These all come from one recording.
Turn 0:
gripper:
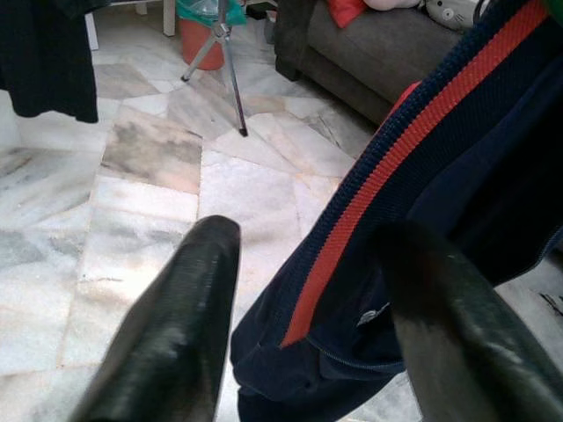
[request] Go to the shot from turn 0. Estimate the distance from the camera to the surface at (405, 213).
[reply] The distance from the camera to the surface at (405, 213) is 9.3 centimeters.
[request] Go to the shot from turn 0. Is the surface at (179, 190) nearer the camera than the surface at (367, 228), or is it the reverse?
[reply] For the surface at (179, 190) versus the surface at (367, 228), closer to the camera is the surface at (367, 228).
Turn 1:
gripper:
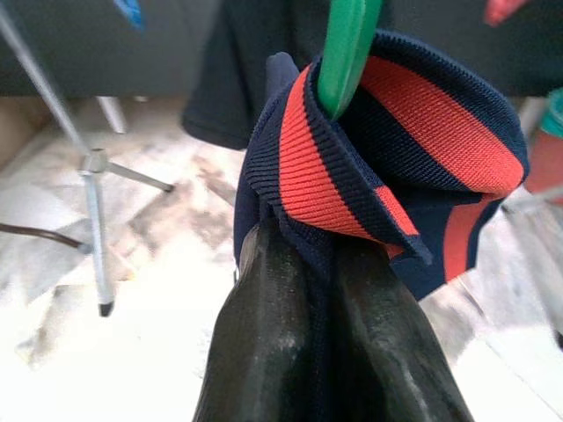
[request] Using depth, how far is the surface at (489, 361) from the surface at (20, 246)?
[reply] Between the surface at (489, 361) and the surface at (20, 246), the distance is 124.7 centimeters.
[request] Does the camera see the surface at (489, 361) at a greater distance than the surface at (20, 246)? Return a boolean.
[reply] false
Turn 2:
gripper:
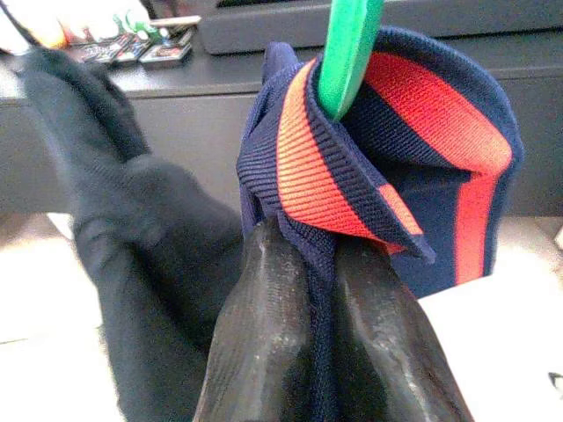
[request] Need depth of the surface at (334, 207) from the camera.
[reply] The z-distance from the camera to the surface at (334, 207) is 6.4 centimeters.
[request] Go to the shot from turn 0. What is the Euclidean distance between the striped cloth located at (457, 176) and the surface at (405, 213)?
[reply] Straight-line distance, the striped cloth located at (457, 176) to the surface at (405, 213): 1.8 centimeters.
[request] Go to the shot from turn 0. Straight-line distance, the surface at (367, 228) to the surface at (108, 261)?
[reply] Taking depth into account, the surface at (367, 228) and the surface at (108, 261) are 94.9 centimeters apart.
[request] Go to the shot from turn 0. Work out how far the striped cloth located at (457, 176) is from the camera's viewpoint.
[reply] The range from the camera to the striped cloth located at (457, 176) is 9.4 centimeters.
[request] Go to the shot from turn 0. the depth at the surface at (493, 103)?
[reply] Seen from the camera, the surface at (493, 103) lies at a depth of 7.8 centimeters.
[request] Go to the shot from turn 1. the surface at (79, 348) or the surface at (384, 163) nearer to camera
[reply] Checking the surface at (79, 348) against the surface at (384, 163), the one with less depth is the surface at (384, 163).
